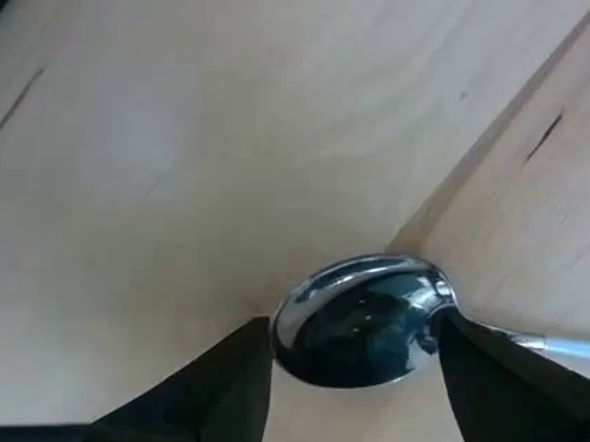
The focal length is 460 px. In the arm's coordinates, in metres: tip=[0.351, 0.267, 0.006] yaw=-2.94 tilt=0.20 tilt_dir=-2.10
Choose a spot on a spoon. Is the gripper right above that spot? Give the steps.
Spoon: pixel (354, 338)
Where the gripper would land: (355, 336)
Error right in the image: about -0.002 m
Error up in the image: about 0.002 m
Image right, in the arm's axes = (cos(yaw), sin(yaw)) = (cos(-2.94), sin(-2.94)) = (-0.980, -0.200)
Image up, in the arm's axes = (-sin(yaw), cos(yaw)) = (0.200, -0.980)
Move = error right * image right + error up * image up = -0.002 * (-0.980, -0.200) + 0.002 * (0.200, -0.980) = (0.002, -0.002) m
Target = tip + move = (0.351, 0.267) + (0.002, -0.002) = (0.353, 0.265) m
Distance to move = sqrt(0.002^2 + (-0.002)^2) = 0.003 m
Lined up (within 0.02 m)? 0.003 < 0.02, so yes
